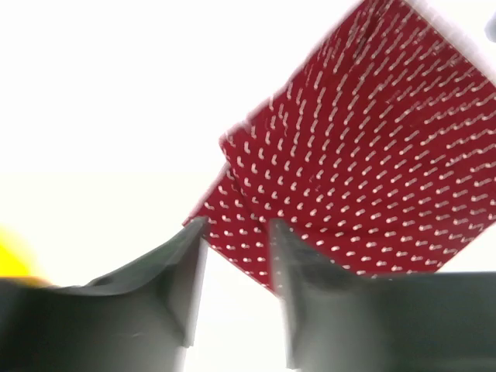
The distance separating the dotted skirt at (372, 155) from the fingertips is 7.0in.
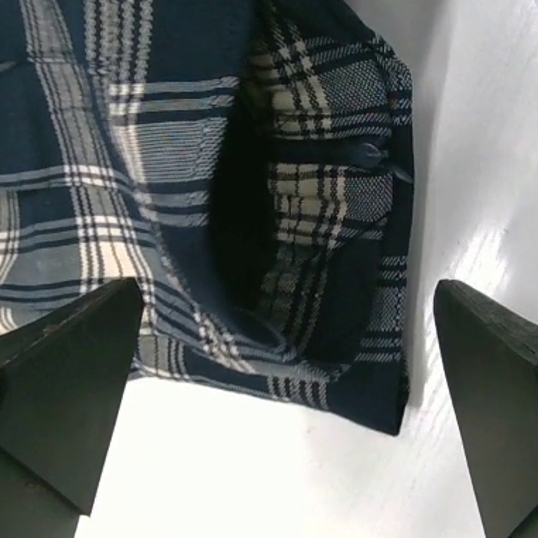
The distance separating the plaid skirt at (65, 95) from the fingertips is 4.8in.
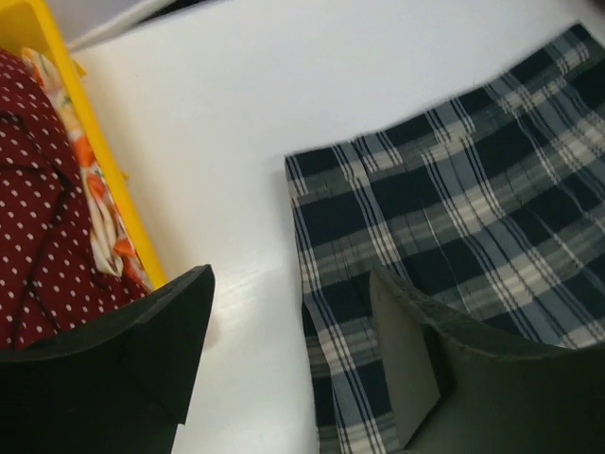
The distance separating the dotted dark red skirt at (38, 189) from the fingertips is 11.1in.
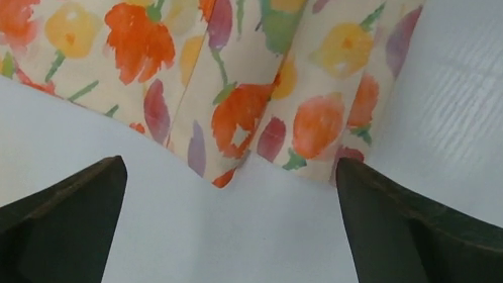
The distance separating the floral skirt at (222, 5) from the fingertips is 3.3in.
